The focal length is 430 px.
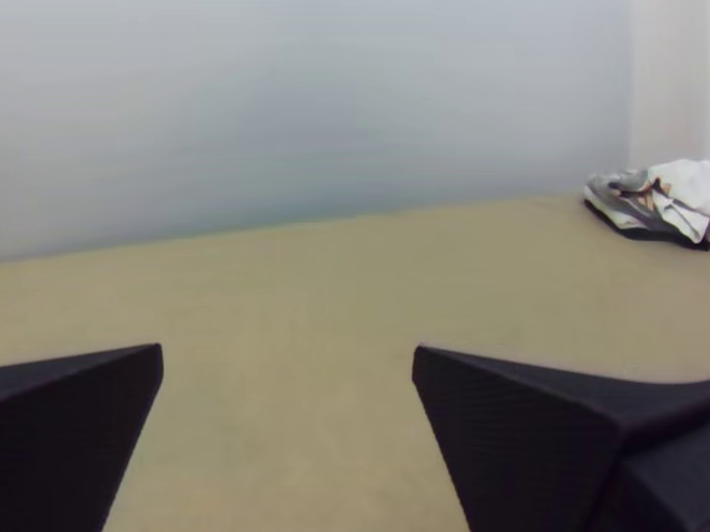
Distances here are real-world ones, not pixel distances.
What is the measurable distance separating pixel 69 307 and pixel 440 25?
66.7 cm

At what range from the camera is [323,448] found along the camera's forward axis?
241mm

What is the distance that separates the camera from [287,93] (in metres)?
0.551

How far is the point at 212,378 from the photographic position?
0.290 meters

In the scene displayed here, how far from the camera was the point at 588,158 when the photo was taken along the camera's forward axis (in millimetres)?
949

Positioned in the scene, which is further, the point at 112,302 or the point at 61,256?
the point at 61,256

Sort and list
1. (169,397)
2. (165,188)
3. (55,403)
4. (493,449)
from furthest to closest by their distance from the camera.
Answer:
1. (165,188)
2. (169,397)
3. (493,449)
4. (55,403)

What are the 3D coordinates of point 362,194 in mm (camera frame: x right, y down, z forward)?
(13, -112, 669)

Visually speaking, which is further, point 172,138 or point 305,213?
point 305,213

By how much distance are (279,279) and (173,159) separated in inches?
9.05

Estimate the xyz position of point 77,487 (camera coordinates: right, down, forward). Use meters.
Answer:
(-0.049, 0.042, 0.059)

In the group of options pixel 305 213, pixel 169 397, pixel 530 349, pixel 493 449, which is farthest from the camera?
pixel 305 213

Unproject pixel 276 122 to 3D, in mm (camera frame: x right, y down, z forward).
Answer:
(-104, -198, 560)

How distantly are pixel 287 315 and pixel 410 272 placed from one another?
0.154 metres

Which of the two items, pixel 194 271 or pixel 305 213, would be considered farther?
pixel 305 213

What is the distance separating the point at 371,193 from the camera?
67.5cm

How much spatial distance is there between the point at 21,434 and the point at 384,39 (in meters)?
0.659

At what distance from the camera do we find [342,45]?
557mm

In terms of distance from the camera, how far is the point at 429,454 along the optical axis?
0.239 meters

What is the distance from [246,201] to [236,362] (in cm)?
32.4

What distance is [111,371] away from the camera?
0.074 metres

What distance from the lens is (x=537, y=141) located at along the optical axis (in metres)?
0.826

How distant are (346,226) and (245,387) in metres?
0.335
